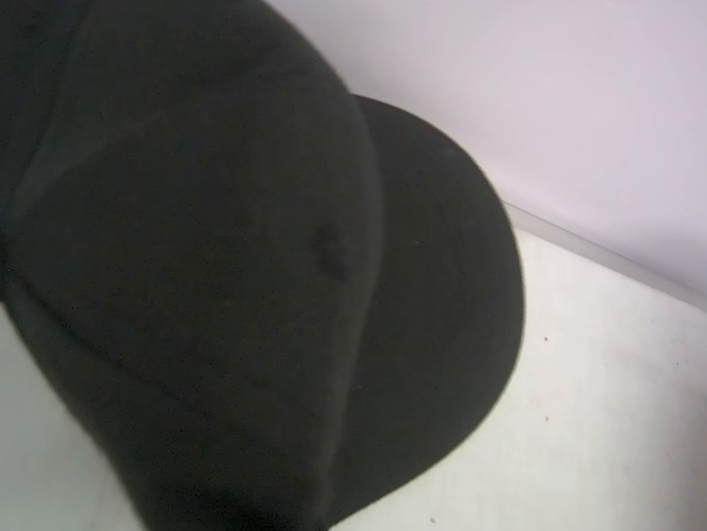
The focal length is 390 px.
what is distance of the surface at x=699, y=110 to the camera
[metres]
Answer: Approximately 0.197 m.
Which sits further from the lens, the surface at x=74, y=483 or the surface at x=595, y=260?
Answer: The surface at x=595, y=260.
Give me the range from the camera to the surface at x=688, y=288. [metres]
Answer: Approximately 0.280 m.
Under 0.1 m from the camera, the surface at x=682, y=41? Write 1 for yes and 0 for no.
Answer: 0
